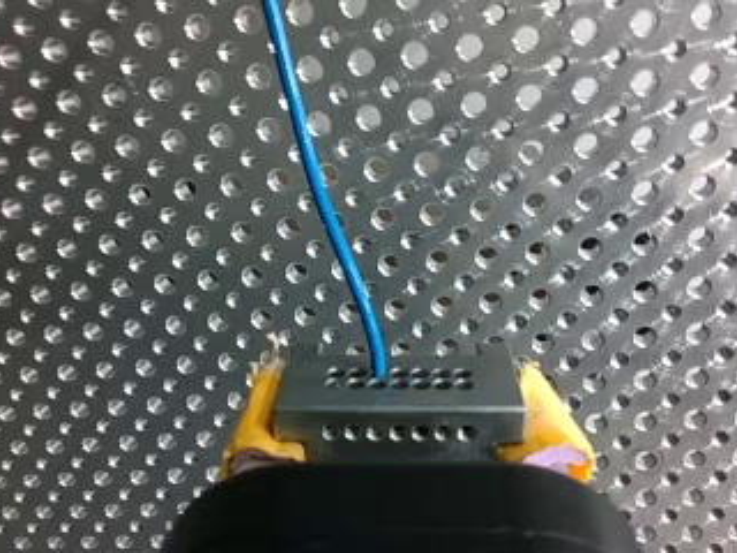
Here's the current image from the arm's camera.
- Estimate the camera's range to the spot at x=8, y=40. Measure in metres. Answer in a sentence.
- Along the camera's viewing axis, the spot at x=8, y=40 is 0.279 m out.
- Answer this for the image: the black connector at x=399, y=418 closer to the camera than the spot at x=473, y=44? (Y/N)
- Y.
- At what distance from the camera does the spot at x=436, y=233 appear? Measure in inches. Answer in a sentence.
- In camera coordinates, the spot at x=436, y=233 has a depth of 10.9 in.
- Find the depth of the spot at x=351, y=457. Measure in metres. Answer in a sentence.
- The camera sees the spot at x=351, y=457 at a depth of 0.115 m.
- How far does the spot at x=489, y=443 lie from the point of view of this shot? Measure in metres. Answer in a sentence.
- The spot at x=489, y=443 sits 0.112 m from the camera.
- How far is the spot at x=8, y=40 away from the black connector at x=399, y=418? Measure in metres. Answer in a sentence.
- Taking depth into account, the spot at x=8, y=40 and the black connector at x=399, y=418 are 0.251 m apart.
